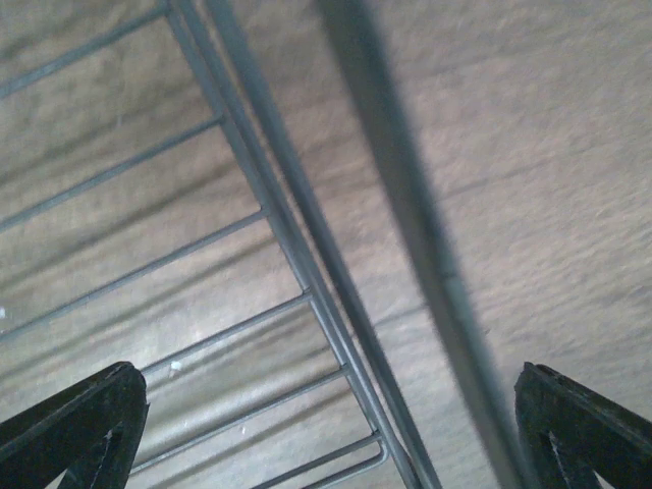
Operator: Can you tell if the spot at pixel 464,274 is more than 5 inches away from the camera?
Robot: yes
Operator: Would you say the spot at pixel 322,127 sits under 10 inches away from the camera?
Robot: yes
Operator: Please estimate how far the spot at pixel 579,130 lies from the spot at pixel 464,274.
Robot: 2.8 inches
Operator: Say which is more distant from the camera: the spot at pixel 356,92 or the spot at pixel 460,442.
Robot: the spot at pixel 460,442
